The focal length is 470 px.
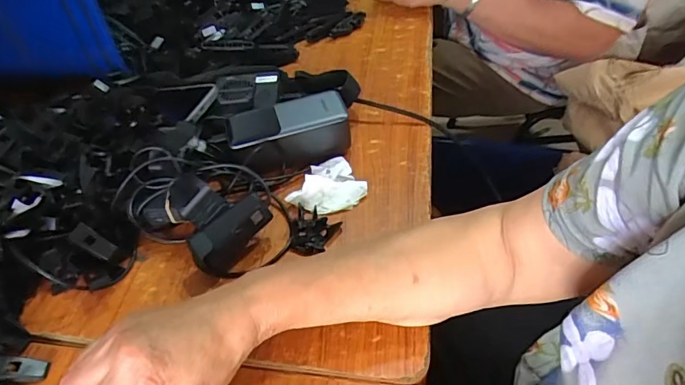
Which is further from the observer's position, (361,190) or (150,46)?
(150,46)

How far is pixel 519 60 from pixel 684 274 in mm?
809

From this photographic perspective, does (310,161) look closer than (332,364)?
No

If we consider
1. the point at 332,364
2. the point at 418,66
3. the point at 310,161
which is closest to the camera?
the point at 332,364

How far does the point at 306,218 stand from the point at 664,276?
0.31 metres

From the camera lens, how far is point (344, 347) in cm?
36.2

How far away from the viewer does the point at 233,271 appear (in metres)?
0.41

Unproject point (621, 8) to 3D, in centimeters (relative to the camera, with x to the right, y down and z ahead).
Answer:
(41.7, -27.5, 71.1)

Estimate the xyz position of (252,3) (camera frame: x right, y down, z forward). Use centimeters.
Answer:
(-14.9, -31.4, 76.9)

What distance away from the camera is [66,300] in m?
0.41

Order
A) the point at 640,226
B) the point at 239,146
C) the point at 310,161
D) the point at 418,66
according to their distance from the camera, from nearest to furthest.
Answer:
the point at 640,226 < the point at 239,146 < the point at 310,161 < the point at 418,66

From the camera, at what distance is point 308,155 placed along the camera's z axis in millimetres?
519

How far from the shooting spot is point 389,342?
0.36m

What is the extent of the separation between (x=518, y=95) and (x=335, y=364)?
2.760 feet

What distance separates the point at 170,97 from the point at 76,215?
0.637 feet

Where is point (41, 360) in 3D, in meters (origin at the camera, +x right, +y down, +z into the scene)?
(-0.237, 0.132, 0.362)

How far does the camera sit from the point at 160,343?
0.28 meters

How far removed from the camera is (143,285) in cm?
41.4

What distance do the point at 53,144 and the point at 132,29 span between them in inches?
11.74

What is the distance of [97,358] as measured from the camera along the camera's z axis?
29.0 cm

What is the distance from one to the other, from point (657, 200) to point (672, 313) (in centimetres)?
5.5

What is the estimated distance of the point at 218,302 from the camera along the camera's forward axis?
1.040 feet

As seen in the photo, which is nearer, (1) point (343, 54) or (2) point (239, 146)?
(2) point (239, 146)
